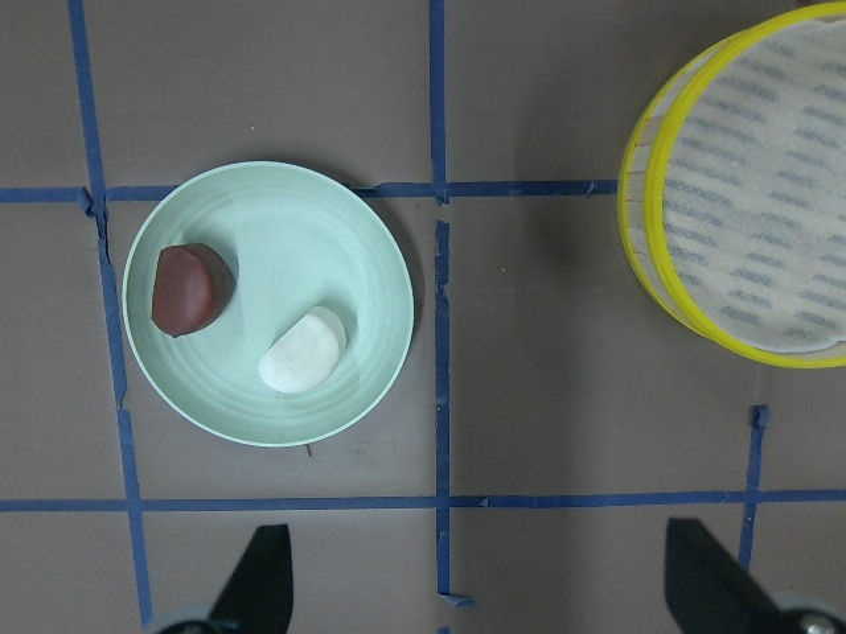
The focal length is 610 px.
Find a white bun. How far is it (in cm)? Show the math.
Position in the image: (306, 349)
Edge pixels: (271, 387), (341, 323)
Span in pixels = sqrt((341 - 271)**2 + (387 - 323)**2) = 95 px
Real span ~ 6.4 cm
Distance = focal length * real span / span in pixels = 610 * 6.4 / 95 = 41.1 cm
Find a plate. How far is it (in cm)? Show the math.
Position in the image: (306, 225)
Edge pixels: (122, 304), (413, 304)
Span in pixels = 413 - 122 = 291 px
Real span ~ 19.8 cm
Distance = focal length * real span / span in pixels = 610 * 19.8 / 291 = 41.5 cm
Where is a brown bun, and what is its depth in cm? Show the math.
Position in the image: (189, 289)
Edge pixels: (190, 333), (197, 244)
Span in pixels = sqrt((197 - 190)**2 + (333 - 244)**2) = 89 px
Real span ~ 6.0 cm
Distance = focal length * real span / span in pixels = 610 * 6.0 / 89 = 41.1 cm
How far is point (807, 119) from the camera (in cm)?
38.9
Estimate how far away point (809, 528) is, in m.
0.481
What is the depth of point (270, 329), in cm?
44.5
